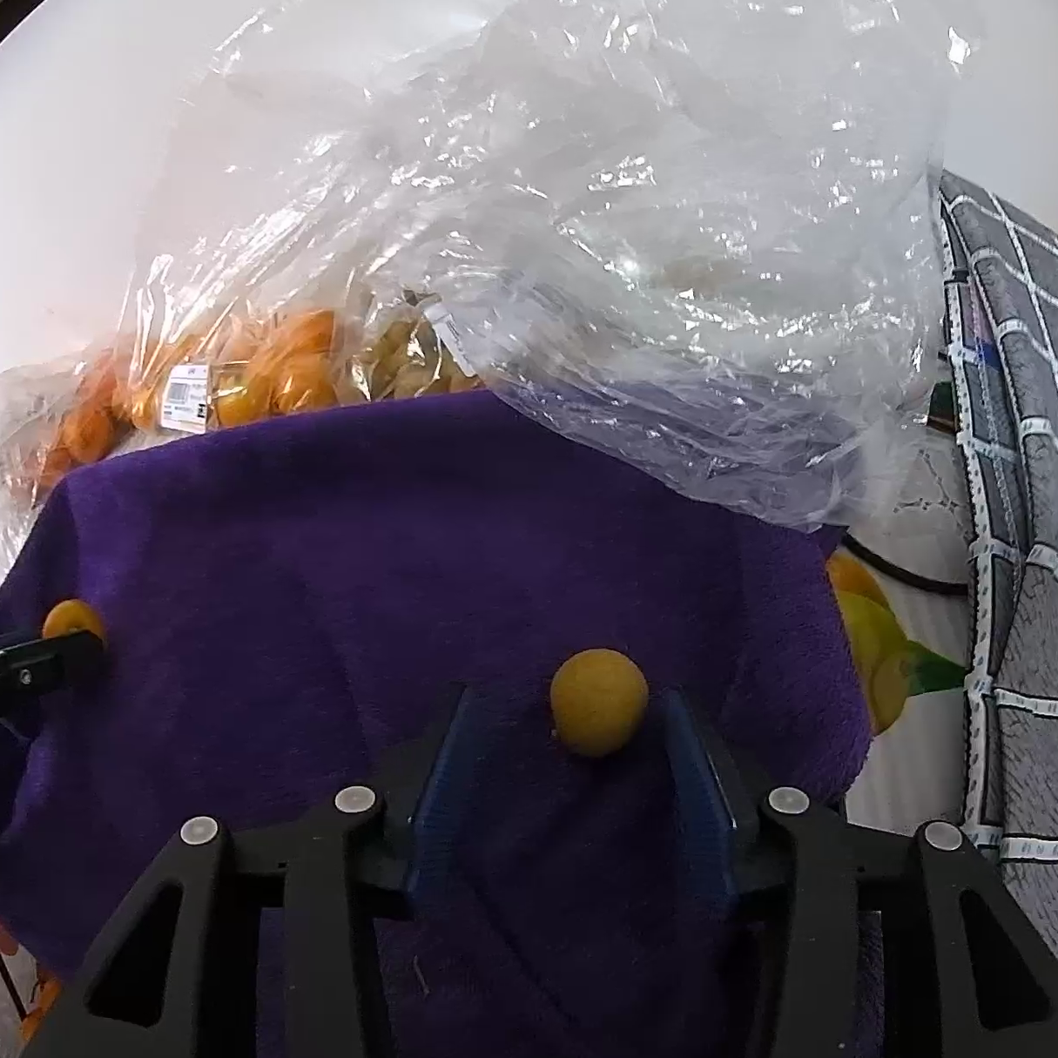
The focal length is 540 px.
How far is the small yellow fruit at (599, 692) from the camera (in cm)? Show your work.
Actual size ≈ 2.6 cm
Endpoints: (599, 649), (599, 758)
Size in the image = 758 - 649 = 109 px
Depth = focal length · actual size / size in the image = 540 · 2.6 / 109 = 12.9 cm
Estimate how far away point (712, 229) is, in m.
0.147
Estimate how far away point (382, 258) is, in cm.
21.3
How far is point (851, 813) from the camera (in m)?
0.118
